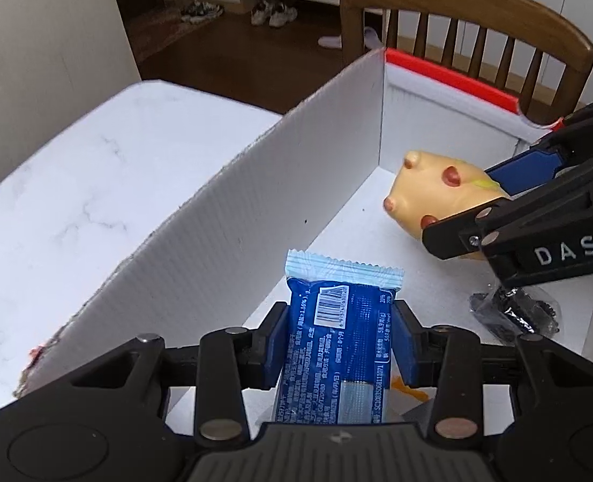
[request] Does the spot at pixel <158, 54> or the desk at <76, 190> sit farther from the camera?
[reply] As for the spot at pixel <158, 54> and the desk at <76, 190>, the farther away is the spot at pixel <158, 54>.
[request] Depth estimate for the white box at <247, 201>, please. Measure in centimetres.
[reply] The white box at <247, 201> has a depth from the camera of 20.1 cm.
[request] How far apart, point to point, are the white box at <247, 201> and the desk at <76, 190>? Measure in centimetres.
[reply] The distance separating the white box at <247, 201> and the desk at <76, 190> is roughly 24.1 cm.
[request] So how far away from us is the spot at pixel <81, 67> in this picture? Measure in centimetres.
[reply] The camera is separated from the spot at pixel <81, 67> by 94.0 cm.
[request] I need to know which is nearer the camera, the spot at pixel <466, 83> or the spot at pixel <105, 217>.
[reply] Of the spot at pixel <105, 217> and the spot at pixel <466, 83>, the one nearer the lens is the spot at pixel <466, 83>.
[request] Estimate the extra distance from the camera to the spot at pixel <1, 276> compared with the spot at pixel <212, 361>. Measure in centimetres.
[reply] How much farther the spot at pixel <1, 276> is than the spot at pixel <212, 361> from the camera: 20.6 cm.
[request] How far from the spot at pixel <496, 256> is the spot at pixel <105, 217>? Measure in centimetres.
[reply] The vector from the spot at pixel <105, 217> to the spot at pixel <496, 256> has a length of 30.8 cm.
